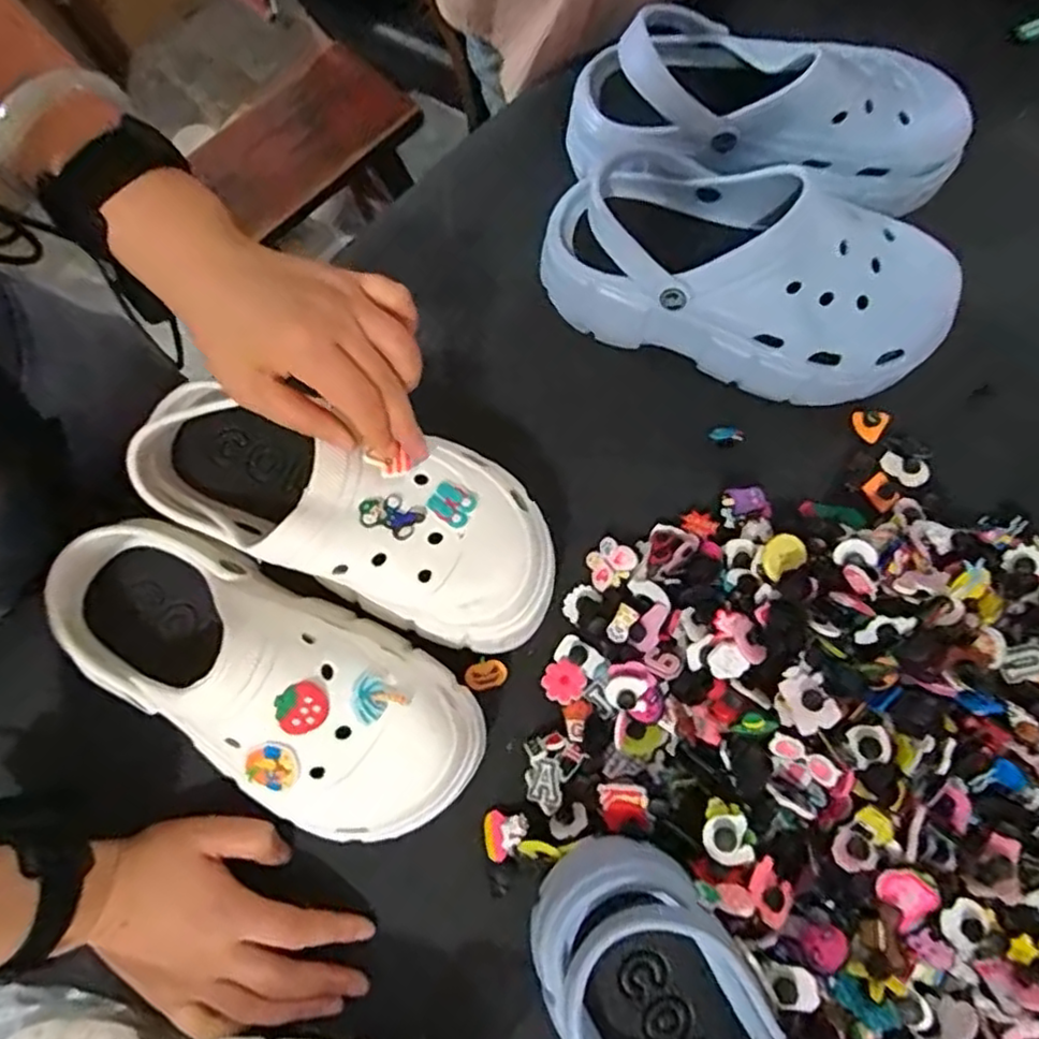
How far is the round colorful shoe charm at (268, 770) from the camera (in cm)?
34.3
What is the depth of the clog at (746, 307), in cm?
45.1
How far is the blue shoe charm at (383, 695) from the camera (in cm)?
35.5
